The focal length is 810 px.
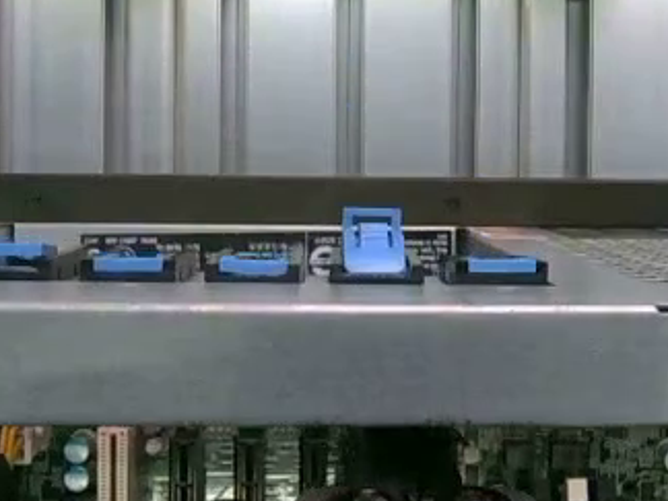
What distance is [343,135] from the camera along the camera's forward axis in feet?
0.91

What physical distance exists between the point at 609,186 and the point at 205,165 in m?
0.14

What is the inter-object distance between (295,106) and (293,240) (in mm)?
49

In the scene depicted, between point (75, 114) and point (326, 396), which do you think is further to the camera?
point (75, 114)

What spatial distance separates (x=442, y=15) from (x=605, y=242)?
0.10 meters

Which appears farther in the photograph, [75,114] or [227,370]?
[75,114]

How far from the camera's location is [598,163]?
27.8cm

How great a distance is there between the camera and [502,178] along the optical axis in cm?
26.4

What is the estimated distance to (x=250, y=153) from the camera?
27.9cm

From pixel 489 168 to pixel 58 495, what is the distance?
7.00 inches

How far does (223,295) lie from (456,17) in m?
0.19

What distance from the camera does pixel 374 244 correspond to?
147 millimetres

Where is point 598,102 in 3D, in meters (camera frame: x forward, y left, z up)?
(0.277, -0.093, 0.052)

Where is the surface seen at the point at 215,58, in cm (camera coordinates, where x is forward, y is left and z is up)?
(27.6, 4.1, 6.6)

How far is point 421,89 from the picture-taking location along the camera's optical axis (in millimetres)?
277

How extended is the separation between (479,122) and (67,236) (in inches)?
5.58

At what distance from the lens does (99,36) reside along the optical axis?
27.5 centimetres

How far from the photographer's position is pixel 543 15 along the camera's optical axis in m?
0.27

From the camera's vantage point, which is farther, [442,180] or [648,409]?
[442,180]

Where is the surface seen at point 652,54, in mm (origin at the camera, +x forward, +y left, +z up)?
(275, -112, 69)

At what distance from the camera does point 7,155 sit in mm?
279
